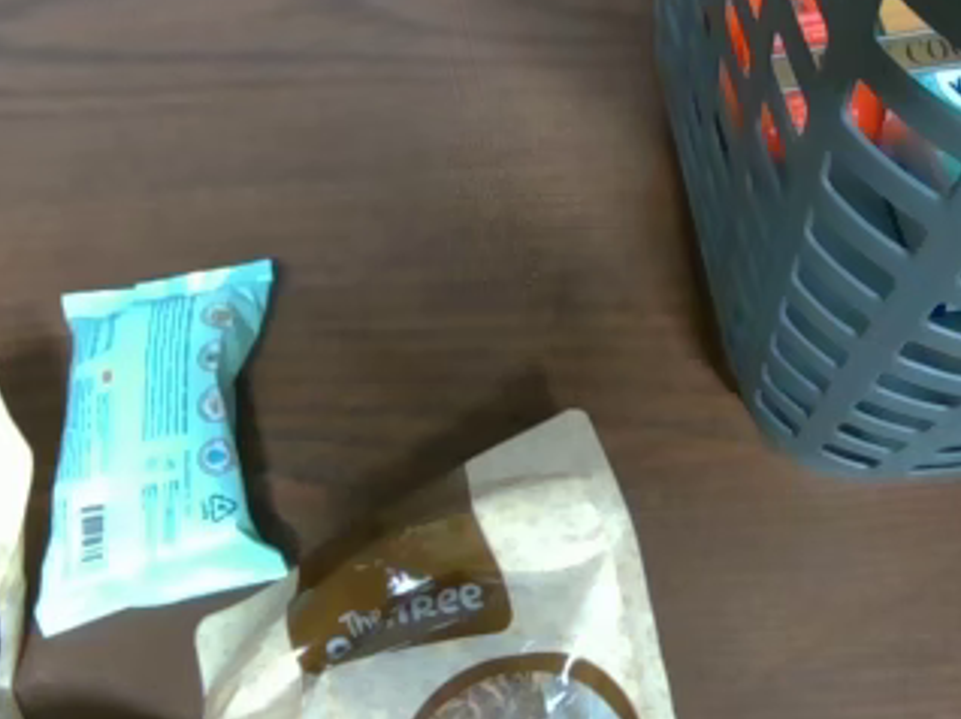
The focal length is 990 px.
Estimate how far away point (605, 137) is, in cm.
43.9
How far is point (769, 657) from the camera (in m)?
0.327
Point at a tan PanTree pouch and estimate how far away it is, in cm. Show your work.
Location: (436, 672)
Edges: (206, 706), (647, 600)
Apparent span = sqrt((647 - 206)**2 + (706 - 600)**2) = 454 px
Physical span ~ 14.4 cm
Depth = focal length * physical span / apparent span = 990 * 14.4 / 454 = 31.4 cm
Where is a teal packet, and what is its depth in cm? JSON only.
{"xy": [155, 536], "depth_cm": 32.8}
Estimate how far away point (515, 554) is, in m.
0.306
